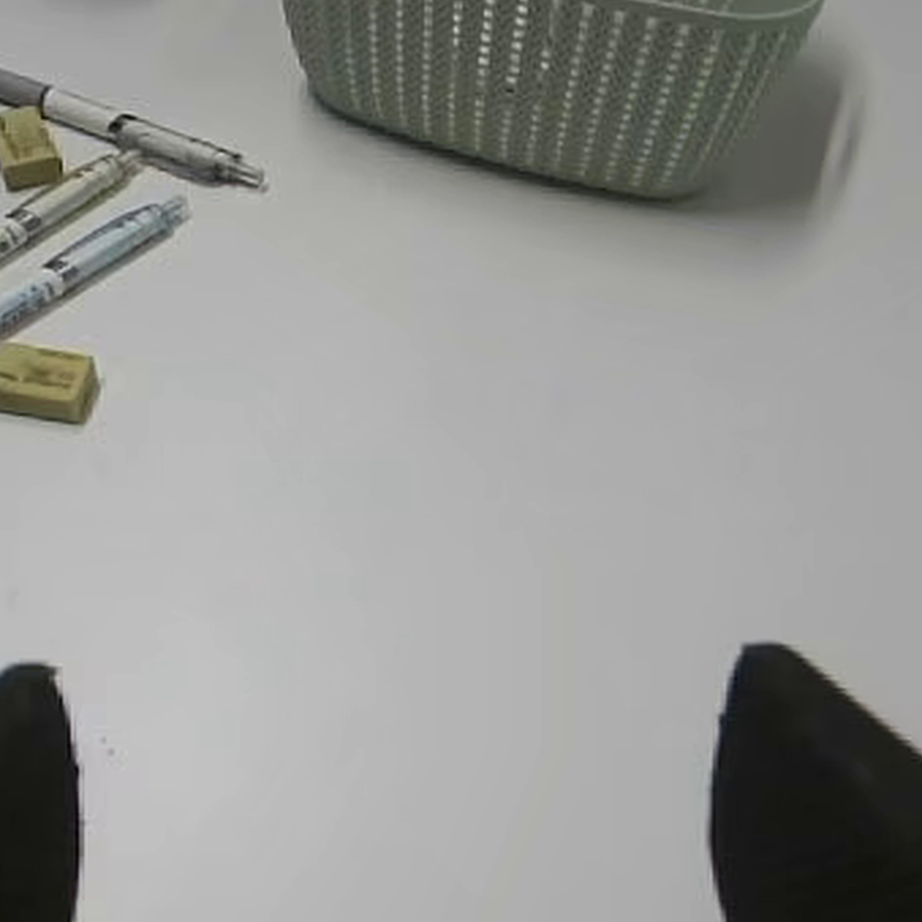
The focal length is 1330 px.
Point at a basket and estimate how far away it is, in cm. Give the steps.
Location: (577, 28)
Endpoints: (292, 38), (803, 38)
Apparent span = 803 - 292 = 511 px
Actual span ≈ 18.8 cm
Depth = focal length · actual span / apparent span = 1330 · 18.8 / 511 = 48.9 cm
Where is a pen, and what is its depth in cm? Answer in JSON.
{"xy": [148, 224], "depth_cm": 48.0}
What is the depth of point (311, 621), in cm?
39.0
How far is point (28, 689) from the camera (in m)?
0.109
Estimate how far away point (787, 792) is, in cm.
10.3
